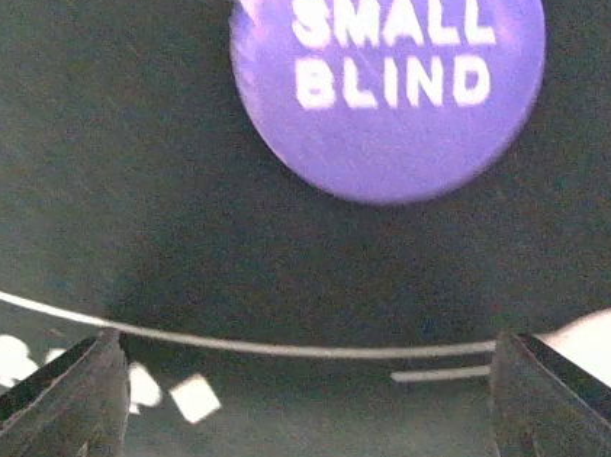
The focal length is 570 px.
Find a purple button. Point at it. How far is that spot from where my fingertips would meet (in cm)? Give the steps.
Where the fingertips would meet: at (309, 364), depth ≈ 9.6 cm
Purple button: at (388, 21), depth ≈ 8.2 cm
Forward = object depth - fingertip depth = 8.2 - 9.6 = -1.4 cm
Right of the fingertips ≈ 1.1 cm
Down from the fingertips ≈ -5.4 cm
Total distance = √(forward² + right² + down²) = √((-1.4)² + 1.1² + (-5.4)²) = 5.7 cm
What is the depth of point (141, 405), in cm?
10.0
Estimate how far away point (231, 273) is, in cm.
9.5
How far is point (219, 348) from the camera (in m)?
0.10
